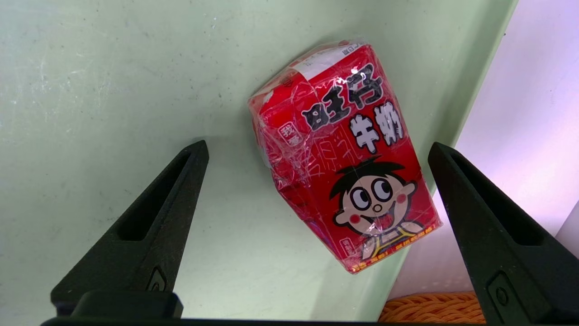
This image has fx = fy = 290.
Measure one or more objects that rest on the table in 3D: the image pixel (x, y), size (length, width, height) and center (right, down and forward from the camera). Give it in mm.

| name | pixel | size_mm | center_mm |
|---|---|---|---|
| red milk carton | [330, 130] | [86, 51, 39] | [19, -1, 123] |

